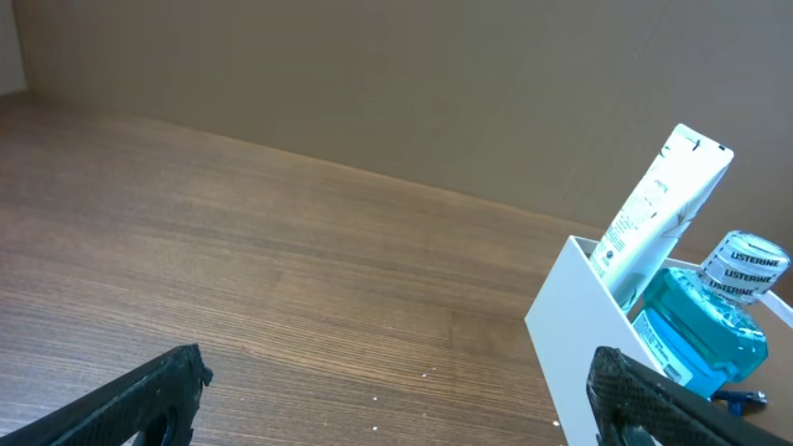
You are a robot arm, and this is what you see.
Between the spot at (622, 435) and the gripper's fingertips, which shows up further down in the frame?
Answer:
the spot at (622, 435)
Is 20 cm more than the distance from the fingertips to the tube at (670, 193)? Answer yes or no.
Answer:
no
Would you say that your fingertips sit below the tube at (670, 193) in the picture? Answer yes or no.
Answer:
yes
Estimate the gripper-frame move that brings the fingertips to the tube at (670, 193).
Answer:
19.4 cm right / 3.3 cm down / 19.2 cm forward
